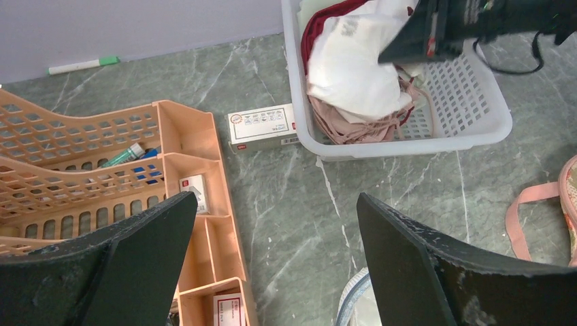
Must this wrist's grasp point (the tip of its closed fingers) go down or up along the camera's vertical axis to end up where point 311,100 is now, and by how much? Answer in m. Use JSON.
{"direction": "up", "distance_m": 0.111}

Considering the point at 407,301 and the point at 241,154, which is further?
the point at 241,154

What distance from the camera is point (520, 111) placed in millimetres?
482

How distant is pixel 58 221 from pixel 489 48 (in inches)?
30.24

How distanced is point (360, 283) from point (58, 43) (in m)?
0.591

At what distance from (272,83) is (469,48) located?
0.300 meters

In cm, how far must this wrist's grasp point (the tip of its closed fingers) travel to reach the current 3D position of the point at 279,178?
28.5

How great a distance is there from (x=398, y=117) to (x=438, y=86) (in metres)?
0.080

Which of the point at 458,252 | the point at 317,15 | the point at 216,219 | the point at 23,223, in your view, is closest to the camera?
the point at 458,252

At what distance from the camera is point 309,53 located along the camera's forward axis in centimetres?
47.5

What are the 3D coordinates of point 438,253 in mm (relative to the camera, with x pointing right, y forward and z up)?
(39, 75, -23)

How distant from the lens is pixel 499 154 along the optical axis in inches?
17.67

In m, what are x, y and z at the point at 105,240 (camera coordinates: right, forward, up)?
(-0.053, 0.084, -0.022)

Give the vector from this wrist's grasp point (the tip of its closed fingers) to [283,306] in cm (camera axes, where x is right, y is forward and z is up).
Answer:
(0.1, 21.2, -15.8)

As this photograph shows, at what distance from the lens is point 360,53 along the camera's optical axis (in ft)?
1.375

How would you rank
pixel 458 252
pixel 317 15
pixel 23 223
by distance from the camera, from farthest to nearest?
pixel 317 15, pixel 23 223, pixel 458 252

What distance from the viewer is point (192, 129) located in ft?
1.478

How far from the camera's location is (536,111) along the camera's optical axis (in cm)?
48.1

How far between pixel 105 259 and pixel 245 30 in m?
0.544

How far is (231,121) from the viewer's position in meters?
0.435

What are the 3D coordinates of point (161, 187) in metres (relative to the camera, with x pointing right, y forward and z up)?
(-0.182, 0.422, -0.033)

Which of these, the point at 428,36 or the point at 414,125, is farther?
the point at 414,125

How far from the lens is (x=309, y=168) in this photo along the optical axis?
1.445 ft

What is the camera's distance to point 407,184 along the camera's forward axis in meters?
0.429

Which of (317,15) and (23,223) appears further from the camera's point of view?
(317,15)

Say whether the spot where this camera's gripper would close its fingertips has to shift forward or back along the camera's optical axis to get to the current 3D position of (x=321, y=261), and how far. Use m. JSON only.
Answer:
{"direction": "forward", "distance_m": 0.235}

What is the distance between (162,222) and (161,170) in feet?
0.962
